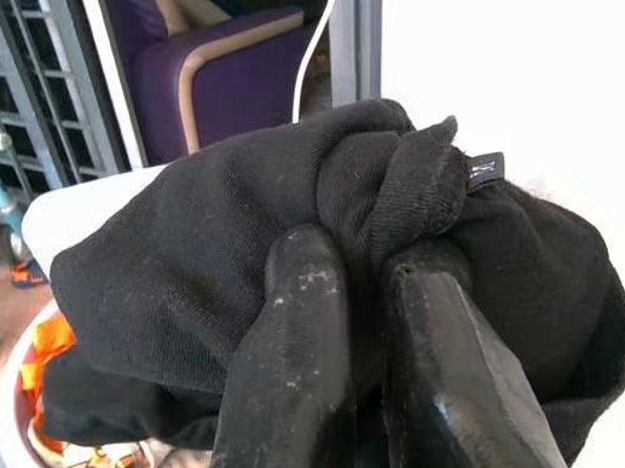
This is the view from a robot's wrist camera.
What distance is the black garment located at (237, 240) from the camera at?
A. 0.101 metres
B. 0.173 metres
A. 0.101 metres
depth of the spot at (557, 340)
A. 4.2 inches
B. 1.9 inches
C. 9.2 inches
A. 4.2 inches
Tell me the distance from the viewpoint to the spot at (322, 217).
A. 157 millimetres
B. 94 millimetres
B. 94 millimetres
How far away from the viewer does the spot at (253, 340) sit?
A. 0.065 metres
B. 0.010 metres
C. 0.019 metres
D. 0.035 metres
A. 0.065 metres
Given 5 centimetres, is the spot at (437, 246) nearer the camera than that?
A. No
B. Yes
A. No
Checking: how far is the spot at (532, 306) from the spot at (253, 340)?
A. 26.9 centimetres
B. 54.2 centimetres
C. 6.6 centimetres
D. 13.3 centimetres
C. 6.6 centimetres
